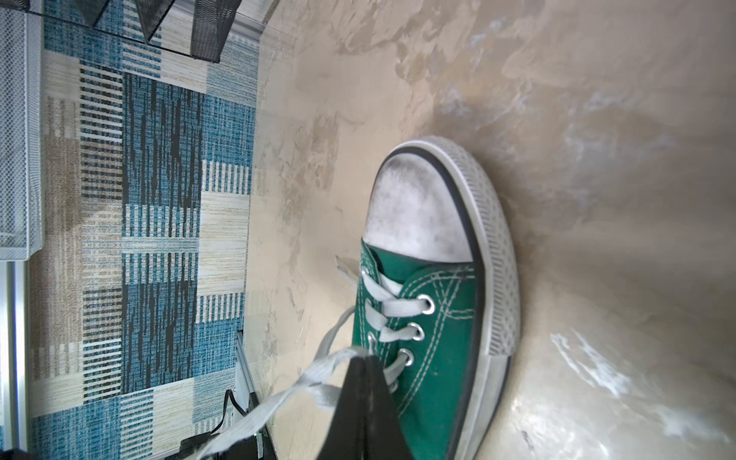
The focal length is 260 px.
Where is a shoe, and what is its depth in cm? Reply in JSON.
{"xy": [438, 286], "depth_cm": 11.6}
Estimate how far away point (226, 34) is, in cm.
40.8
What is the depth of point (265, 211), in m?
0.501
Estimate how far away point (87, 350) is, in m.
0.563
